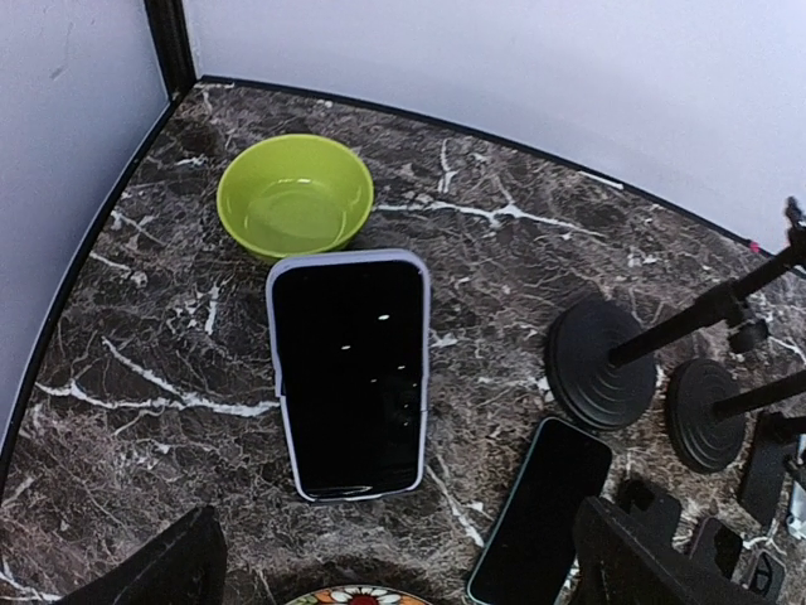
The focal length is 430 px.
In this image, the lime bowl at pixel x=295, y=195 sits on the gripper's left.
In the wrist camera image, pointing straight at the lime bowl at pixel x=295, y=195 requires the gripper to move up.
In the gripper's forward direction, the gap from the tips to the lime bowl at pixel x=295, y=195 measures 28.1 centimeters.
